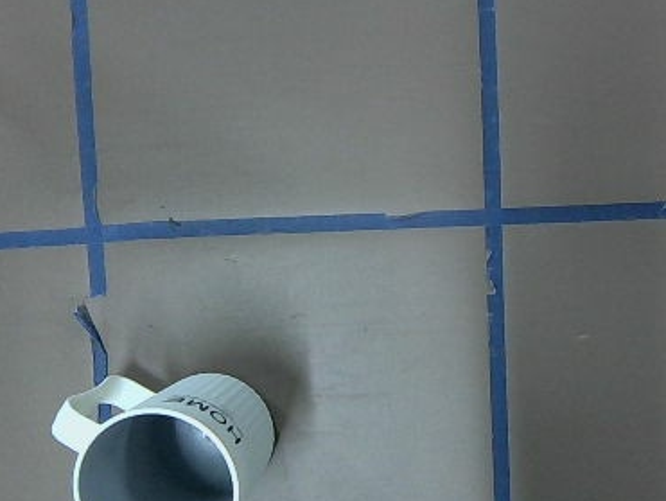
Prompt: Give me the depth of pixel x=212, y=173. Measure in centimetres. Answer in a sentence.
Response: The camera is separated from pixel x=212, y=173 by 51.3 cm.

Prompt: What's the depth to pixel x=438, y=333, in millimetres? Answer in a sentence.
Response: The z-distance from the camera to pixel x=438, y=333 is 500 mm.

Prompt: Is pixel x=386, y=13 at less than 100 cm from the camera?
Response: yes

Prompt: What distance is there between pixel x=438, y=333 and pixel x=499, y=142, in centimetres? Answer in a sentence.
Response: The segment joining pixel x=438, y=333 and pixel x=499, y=142 has a length of 12.0 cm.

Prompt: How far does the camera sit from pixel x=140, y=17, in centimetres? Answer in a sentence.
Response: From where the picture was taken, pixel x=140, y=17 is about 51.3 cm away.

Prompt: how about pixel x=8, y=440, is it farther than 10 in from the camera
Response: yes

